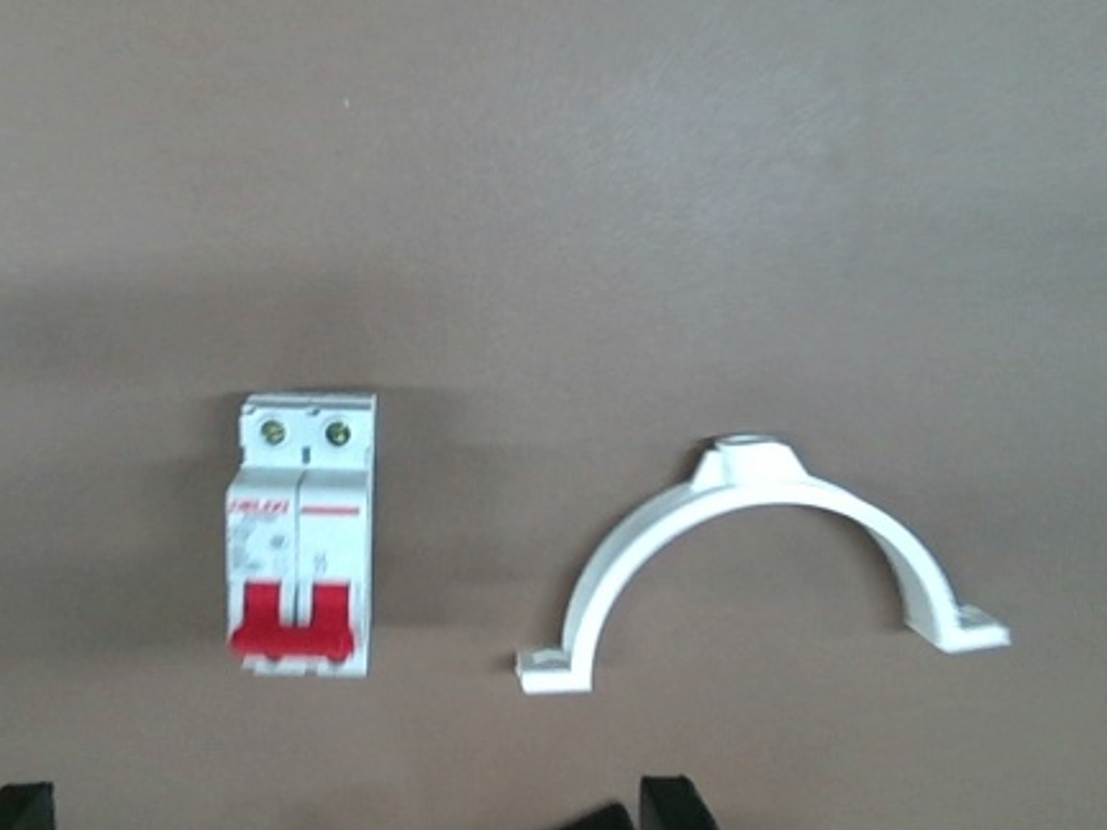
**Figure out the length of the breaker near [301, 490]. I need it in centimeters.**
around 7.7 centimeters

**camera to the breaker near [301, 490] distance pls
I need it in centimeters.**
The depth is 25.9 centimeters.

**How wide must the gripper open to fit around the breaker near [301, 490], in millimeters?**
About 36 millimeters.

